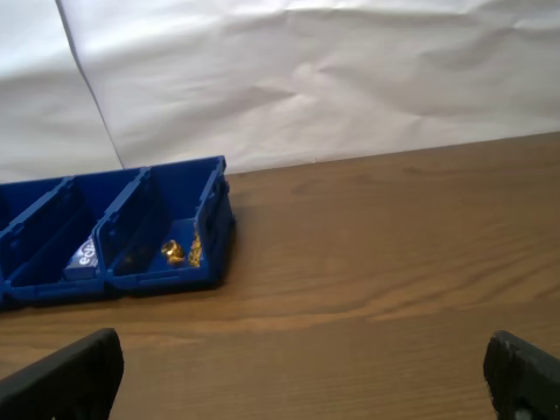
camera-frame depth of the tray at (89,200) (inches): 19.8
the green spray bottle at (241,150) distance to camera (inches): not found
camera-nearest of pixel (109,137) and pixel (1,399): pixel (1,399)
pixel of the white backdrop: (343,70)
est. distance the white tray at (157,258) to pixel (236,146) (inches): not visible
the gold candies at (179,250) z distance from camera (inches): 17.3
